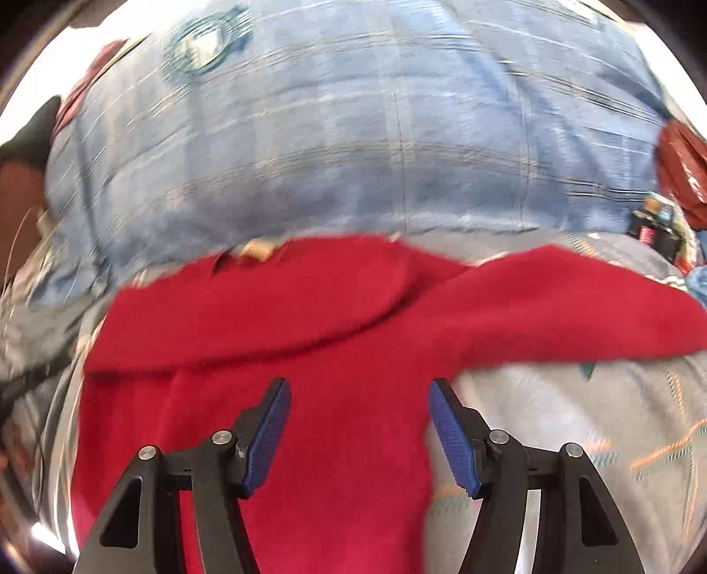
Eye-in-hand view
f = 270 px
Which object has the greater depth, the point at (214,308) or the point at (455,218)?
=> point at (455,218)
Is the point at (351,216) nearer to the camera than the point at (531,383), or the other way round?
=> point at (531,383)
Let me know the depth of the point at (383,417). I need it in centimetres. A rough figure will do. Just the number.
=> 15
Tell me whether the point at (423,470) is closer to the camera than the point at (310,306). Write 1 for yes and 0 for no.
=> 1
